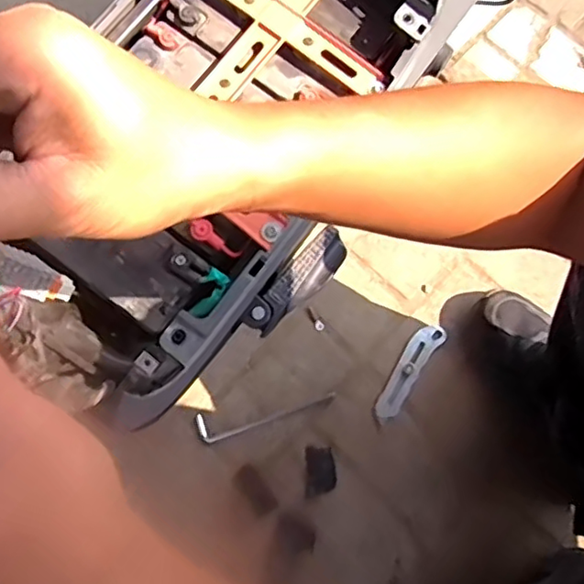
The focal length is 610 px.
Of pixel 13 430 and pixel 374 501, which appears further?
pixel 374 501

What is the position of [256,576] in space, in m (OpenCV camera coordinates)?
(-0.041, 0.311, 0.703)

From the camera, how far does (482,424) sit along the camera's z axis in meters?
0.748

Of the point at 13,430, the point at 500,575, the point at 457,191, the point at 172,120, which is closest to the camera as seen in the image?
the point at 13,430

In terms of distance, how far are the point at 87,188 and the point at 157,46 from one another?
0.393 m

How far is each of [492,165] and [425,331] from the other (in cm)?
52.3

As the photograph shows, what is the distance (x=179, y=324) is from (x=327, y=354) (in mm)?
331

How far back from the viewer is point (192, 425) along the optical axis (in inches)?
29.52

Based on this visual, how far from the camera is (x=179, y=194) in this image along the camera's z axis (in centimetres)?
20.8

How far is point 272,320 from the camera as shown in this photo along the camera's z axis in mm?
569

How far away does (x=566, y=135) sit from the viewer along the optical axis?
0.301 metres

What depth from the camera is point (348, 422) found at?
76.3 centimetres

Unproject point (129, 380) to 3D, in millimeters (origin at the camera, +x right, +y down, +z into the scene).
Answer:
(-129, 68, 486)

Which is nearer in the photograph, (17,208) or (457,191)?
(17,208)

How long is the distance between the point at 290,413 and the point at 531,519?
0.966ft

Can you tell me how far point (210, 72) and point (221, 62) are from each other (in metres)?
0.014

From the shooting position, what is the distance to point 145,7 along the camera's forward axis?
0.538 meters

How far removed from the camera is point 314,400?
30.45 inches

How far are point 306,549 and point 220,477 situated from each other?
0.125 m

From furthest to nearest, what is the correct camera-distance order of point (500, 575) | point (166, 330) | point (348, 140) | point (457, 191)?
1. point (500, 575)
2. point (166, 330)
3. point (457, 191)
4. point (348, 140)

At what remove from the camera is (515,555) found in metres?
0.710

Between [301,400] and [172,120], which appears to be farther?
[301,400]

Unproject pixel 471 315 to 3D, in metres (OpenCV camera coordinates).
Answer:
(0.218, 0.027, 0.760)
